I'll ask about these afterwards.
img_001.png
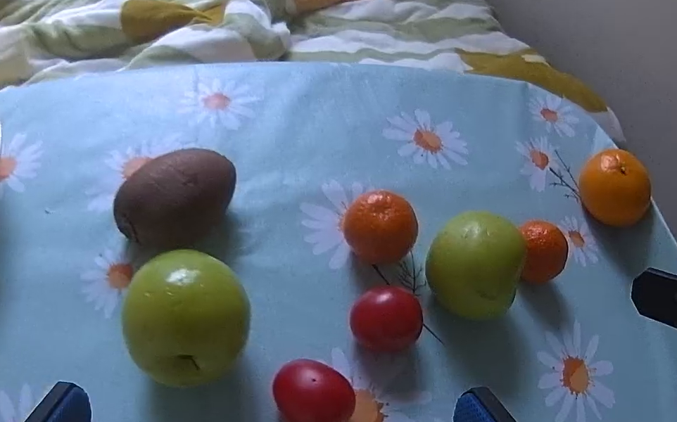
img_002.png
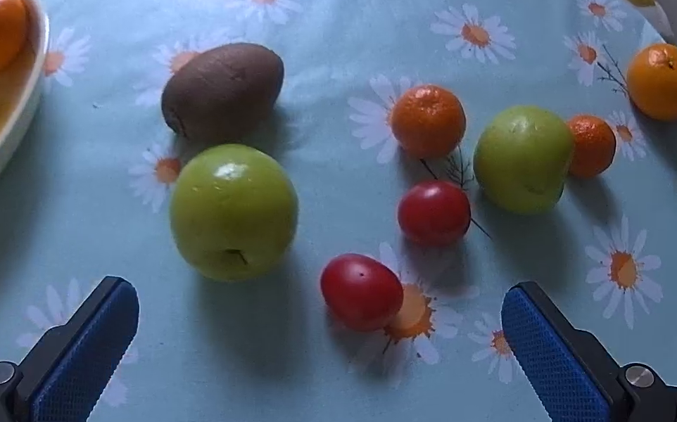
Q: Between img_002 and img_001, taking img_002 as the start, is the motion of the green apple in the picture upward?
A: No
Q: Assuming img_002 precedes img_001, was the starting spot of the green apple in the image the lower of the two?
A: No
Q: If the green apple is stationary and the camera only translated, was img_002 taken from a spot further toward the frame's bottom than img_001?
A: Yes
